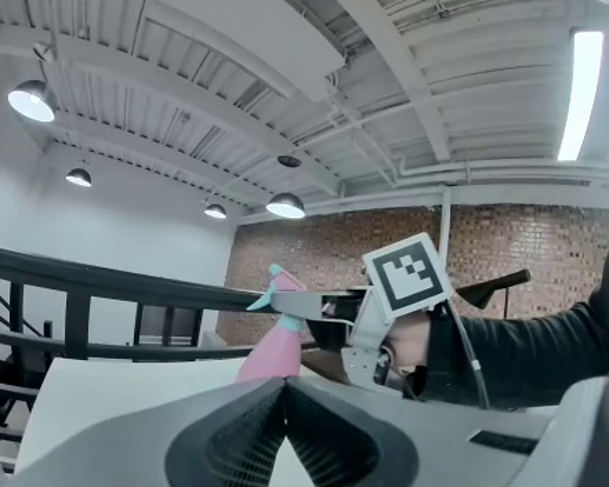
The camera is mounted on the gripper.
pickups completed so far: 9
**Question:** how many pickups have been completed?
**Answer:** 9 pickups

**Question:** Find the depth of the spot at [107, 294]. Use a full sentence.
**Answer:** The distance between the lens and the spot at [107, 294] is 1.4 ft.

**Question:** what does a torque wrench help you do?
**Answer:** it helps you tighten a bolt or nut to a specific torque.

**Question:** Which is at a greater distance from the camera, the spot at [303, 195] or the spot at [225, 144]? Use a full sentence.
**Answer:** When the spot at [303, 195] and the spot at [225, 144] are compared by camera distance, the farther is the spot at [303, 195].

**Question:** I'd like to know which is nearer the camera: the spot at [253, 196] or the spot at [392, 153]. Use a full sentence.
**Answer:** Of the spot at [253, 196] and the spot at [392, 153], the camera is closer to the spot at [392, 153].

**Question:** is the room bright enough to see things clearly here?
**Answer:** yes, the room is well lit, with several ceiling lights on.

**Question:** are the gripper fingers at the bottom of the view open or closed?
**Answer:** they look closed or nearly closed, with the tips close together.

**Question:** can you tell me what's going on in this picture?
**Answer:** a person's arm with a handheld gripper device bearing a square black and white marker reaches toward a pink spray bottle, in a room with a brick wall and an exposed white ceiling.

**Question:** Is the bottle seen at [272, 344] farther from the camera than the spot at [211, 301]? (Y/N)
**Answer:** N

